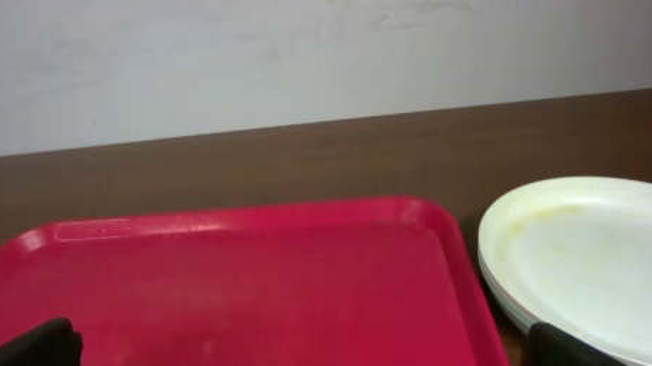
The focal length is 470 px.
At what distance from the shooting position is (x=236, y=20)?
55.5cm

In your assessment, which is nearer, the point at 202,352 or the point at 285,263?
the point at 202,352

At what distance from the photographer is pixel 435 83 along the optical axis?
599 millimetres

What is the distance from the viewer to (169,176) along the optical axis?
537 millimetres

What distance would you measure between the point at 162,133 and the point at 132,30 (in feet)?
0.470

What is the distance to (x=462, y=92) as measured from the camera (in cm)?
60.6

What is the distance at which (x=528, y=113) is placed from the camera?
0.578 metres

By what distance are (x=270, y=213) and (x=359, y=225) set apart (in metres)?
0.081

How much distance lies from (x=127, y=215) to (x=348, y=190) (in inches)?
9.06

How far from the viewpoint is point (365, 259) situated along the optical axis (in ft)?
1.223

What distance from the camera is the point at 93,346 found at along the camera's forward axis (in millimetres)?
320

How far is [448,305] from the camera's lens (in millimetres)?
323

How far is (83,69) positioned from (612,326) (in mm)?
619

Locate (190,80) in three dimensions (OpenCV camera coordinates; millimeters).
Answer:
(-177, -134, 595)

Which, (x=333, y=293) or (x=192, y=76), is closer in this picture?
(x=333, y=293)

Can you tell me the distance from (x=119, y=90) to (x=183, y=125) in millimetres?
95

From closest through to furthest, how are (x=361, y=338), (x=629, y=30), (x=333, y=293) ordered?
(x=361, y=338) → (x=333, y=293) → (x=629, y=30)

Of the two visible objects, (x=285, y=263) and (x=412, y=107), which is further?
(x=412, y=107)

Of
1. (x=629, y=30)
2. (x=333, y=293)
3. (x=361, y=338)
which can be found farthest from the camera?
(x=629, y=30)

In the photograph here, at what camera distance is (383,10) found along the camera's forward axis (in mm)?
551

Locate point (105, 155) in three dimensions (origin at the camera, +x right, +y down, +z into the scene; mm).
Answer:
(-300, -38, 611)

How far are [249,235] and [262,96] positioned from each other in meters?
0.250

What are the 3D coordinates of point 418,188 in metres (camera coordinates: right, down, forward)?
(0.089, 0.005, 0.461)
